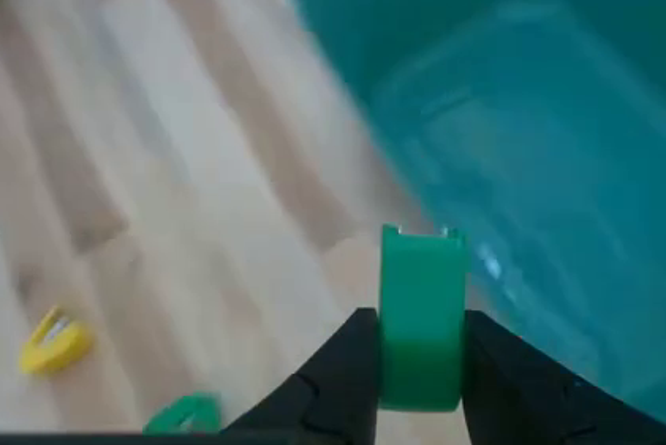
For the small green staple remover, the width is 0.017 m.
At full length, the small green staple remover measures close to 0.034 m.
